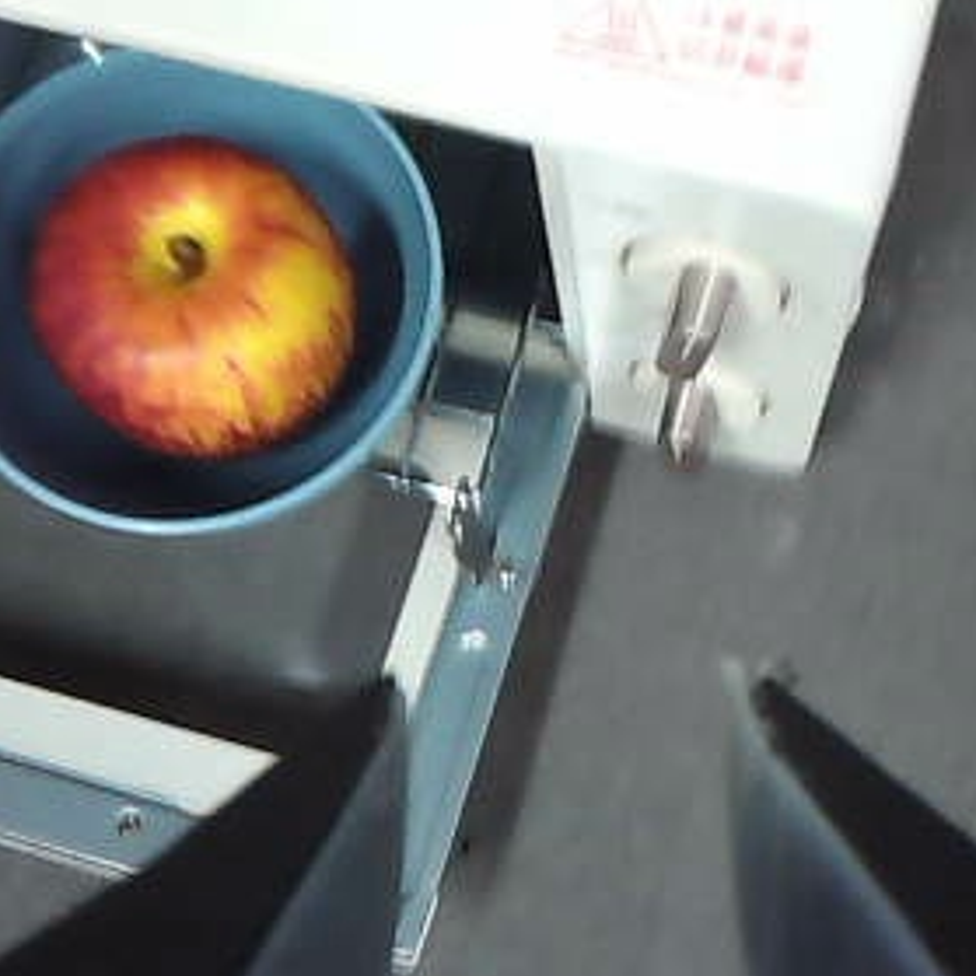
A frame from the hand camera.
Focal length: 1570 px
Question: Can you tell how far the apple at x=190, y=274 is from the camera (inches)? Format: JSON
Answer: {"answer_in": 14}

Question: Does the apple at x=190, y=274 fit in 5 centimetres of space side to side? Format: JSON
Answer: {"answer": false}

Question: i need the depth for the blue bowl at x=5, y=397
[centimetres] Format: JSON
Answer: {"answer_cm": 37}

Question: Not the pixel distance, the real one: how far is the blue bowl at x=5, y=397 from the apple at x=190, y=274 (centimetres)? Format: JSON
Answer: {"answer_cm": 5}

